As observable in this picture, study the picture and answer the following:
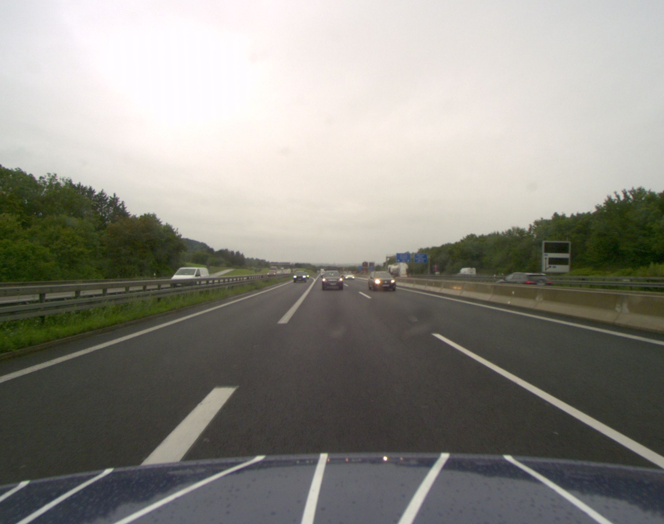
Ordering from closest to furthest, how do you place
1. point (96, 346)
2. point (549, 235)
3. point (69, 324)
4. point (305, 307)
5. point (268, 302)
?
1. point (96, 346)
2. point (69, 324)
3. point (305, 307)
4. point (268, 302)
5. point (549, 235)

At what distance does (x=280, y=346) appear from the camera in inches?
317

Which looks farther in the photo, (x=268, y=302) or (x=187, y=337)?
(x=268, y=302)

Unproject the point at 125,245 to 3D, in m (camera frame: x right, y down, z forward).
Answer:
(-27.87, -2.10, 47.82)

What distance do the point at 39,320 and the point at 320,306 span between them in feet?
35.7

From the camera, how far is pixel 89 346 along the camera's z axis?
333 inches

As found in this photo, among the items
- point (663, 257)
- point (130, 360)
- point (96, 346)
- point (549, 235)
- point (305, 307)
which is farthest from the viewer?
point (549, 235)

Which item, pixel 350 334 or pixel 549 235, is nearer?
pixel 350 334

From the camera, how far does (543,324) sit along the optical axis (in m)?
10.4

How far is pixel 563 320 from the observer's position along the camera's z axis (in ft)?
36.0

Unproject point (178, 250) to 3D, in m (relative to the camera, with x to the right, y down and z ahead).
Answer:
(-25.74, -1.75, 59.49)

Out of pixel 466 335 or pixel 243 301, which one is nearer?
pixel 466 335

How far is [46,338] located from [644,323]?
1415 cm

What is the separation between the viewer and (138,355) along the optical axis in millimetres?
7379

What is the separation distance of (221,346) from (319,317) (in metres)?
5.33

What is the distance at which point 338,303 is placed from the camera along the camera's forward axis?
59.2ft

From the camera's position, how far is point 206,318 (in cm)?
1318

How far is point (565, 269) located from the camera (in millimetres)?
65711

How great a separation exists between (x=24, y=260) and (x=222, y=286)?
1797cm

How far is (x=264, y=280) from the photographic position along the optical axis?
1637 inches

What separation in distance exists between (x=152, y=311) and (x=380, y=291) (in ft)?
53.5

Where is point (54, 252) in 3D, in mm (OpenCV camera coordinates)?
(-26234, -808, 33250)

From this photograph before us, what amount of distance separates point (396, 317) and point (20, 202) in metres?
58.4
